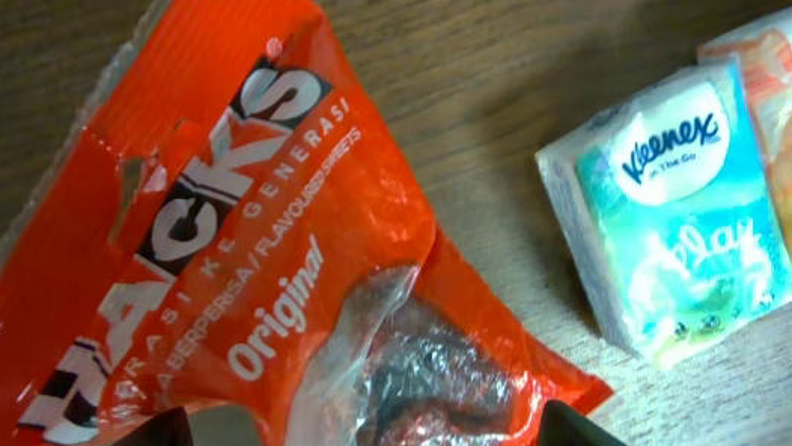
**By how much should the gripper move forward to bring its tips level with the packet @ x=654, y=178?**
I'd say 5.1 cm.

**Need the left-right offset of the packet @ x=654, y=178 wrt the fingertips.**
Probably 7.5 cm to the right.

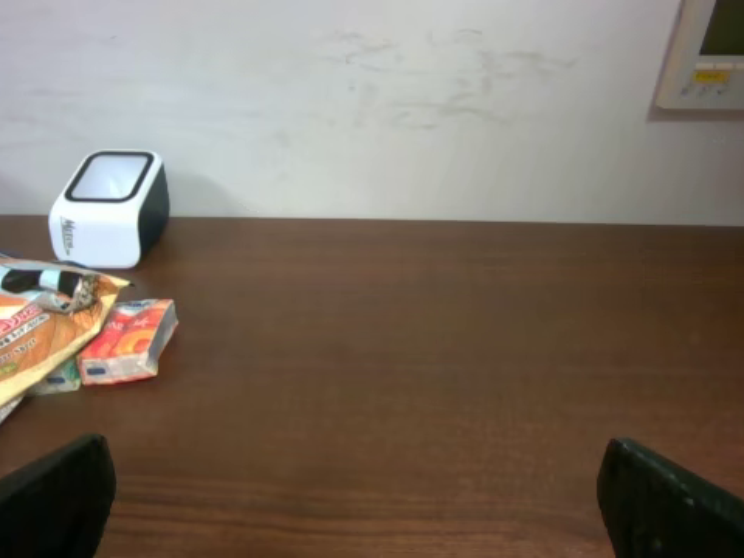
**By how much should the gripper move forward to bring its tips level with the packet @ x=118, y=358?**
I'd say 22.1 cm.

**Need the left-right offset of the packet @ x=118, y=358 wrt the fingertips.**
Probably 16.5 cm to the left.

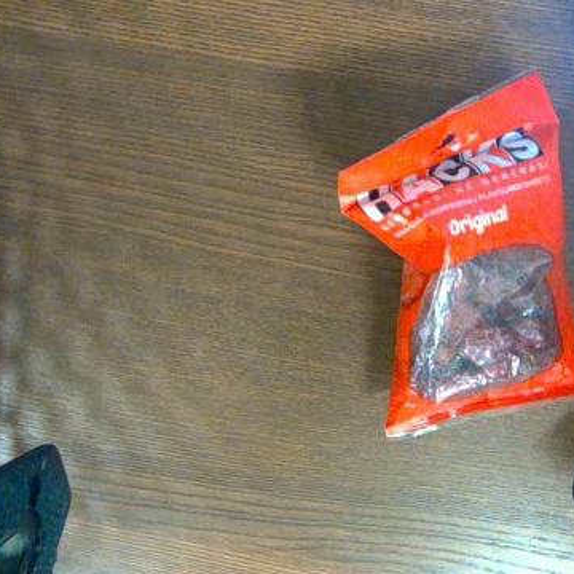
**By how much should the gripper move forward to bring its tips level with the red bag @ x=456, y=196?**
I'd say 14.7 cm.

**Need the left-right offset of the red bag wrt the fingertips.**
Probably 5.7 cm to the right.

